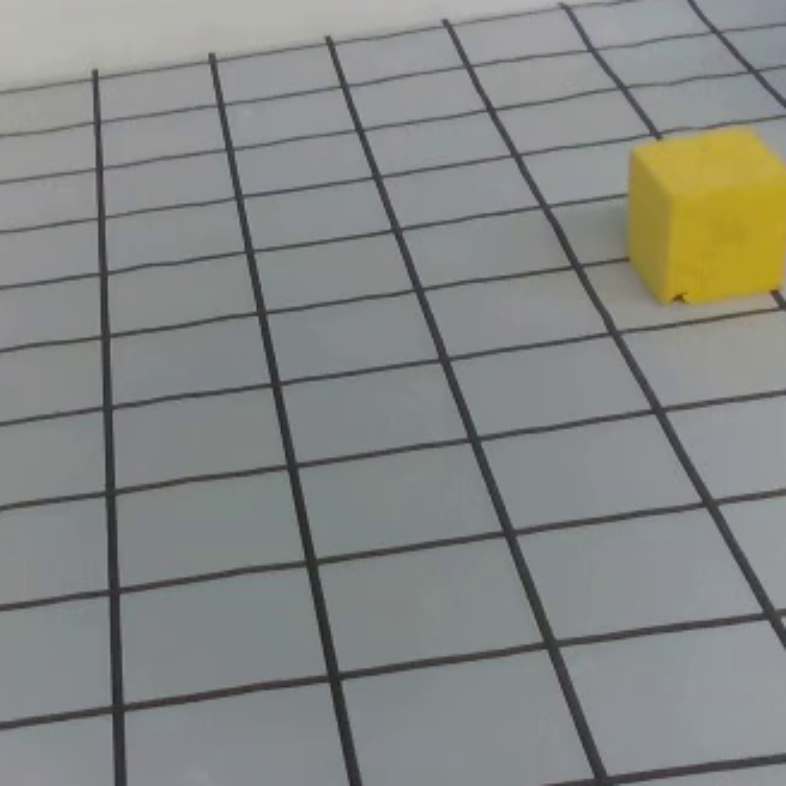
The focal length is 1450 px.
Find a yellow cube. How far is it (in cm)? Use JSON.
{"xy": [712, 197], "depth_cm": 39.9}
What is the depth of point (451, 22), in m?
0.61
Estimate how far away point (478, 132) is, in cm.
52.8
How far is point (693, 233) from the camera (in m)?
0.41
